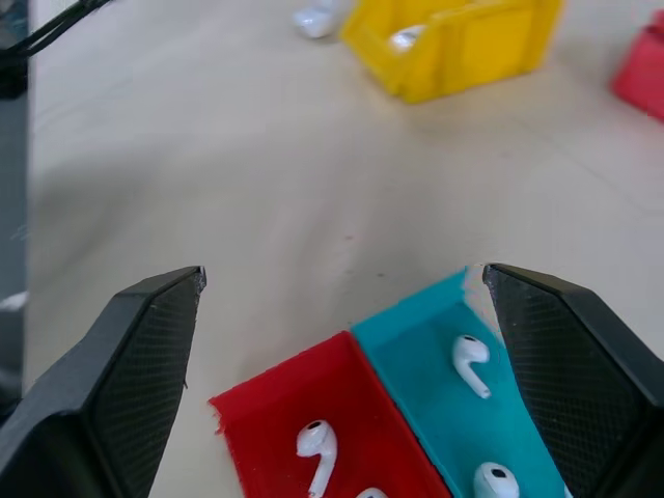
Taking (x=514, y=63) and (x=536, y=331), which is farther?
(x=514, y=63)

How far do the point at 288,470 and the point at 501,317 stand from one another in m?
0.13

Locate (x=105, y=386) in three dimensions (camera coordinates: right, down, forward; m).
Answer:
(-0.031, 0.020, 0.057)

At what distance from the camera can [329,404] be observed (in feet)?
0.64

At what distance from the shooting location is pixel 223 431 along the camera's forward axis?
0.617ft

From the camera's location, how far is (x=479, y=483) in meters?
0.16

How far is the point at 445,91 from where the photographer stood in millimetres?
369

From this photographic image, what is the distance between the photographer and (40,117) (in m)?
0.41

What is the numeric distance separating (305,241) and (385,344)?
0.10 m

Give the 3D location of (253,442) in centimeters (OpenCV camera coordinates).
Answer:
(-3.3, 8.9, 18.6)

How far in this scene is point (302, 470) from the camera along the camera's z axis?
0.18m

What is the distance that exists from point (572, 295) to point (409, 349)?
0.14m

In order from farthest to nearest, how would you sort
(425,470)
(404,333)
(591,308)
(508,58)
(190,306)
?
(508,58)
(404,333)
(425,470)
(190,306)
(591,308)

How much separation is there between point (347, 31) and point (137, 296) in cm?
40.1

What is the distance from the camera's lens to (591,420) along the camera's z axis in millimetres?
64

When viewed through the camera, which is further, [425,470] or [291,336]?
[291,336]

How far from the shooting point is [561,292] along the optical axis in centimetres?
7.3

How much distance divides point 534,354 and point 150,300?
7.4cm

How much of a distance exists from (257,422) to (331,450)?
39 mm

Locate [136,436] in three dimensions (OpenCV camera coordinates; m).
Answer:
(-0.030, 0.030, 0.065)

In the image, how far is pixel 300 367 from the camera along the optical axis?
18.9cm

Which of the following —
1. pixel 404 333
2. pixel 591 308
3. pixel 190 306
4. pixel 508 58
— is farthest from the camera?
pixel 508 58

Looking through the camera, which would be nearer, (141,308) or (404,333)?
(141,308)
